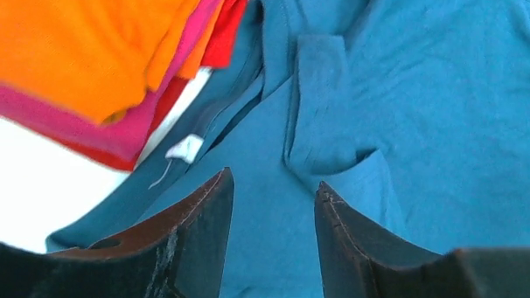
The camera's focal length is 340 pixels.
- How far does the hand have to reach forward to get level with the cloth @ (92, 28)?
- 0.038 m
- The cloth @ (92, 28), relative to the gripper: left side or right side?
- Left
